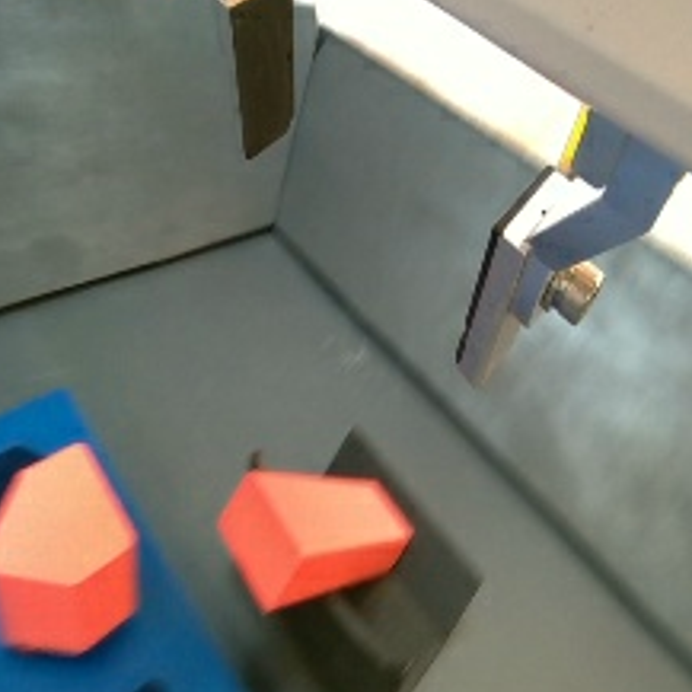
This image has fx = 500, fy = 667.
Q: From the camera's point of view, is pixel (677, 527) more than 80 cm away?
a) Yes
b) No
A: b
